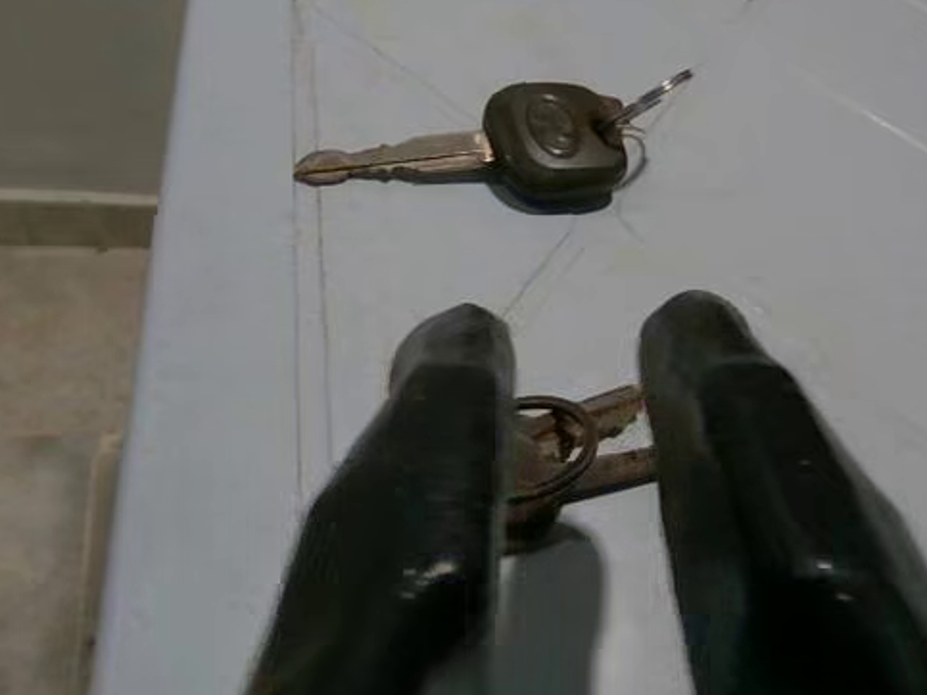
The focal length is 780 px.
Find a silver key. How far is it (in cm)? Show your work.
Location: (451, 154)
Edges: (294, 171), (492, 150)
Span in pixels = sqrt((492 - 294)**2 + (171 - 150)**2) = 199 px
True span ~ 4.5 cm
Distance from the camera = focal length * true span / span in pixels = 780 * 4.5 / 199 = 17.6 cm
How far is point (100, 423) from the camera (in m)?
0.86
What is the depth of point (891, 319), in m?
0.18
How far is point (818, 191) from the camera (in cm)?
21.0
